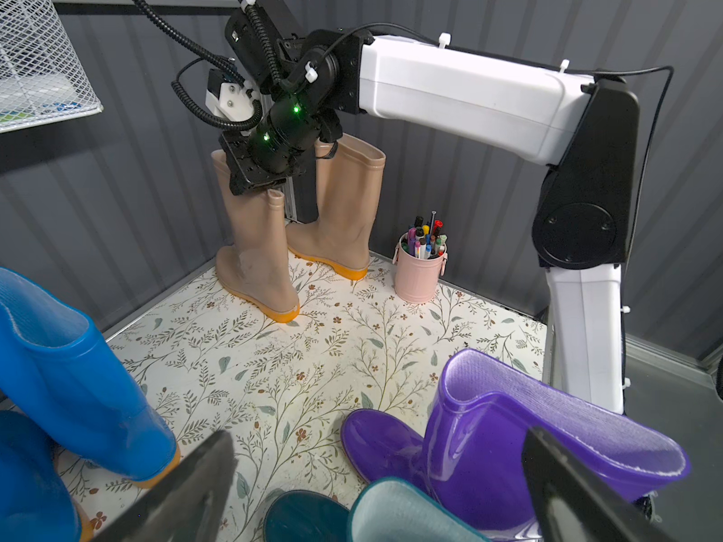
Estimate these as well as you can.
Q1. Is it the case that the spot at 631,78 lies farther from the camera than the spot at 180,116? Return a boolean.
A1. False

Q2. Depth reading at the beige boot at 256,252?
A2. 19.5 inches

Q3. is the spot at 271,49 behind the spot at 717,485 depth-wise
Return a boolean.
A3. False

Q4. Depth ordering question: the spot at 107,495 in front of the spot at 468,328 relative to the camera? Return a boolean.
A4. True

Q5. From the spot at 180,116, how far is the beige boot at 256,252?
A5. 12.0 inches

Q6. I'd like the distance from the camera to the spot at 430,233.
A6. 22.7 inches

Q7. Say how far the spot at 271,49 is from the spot at 468,328.
A7. 20.9 inches

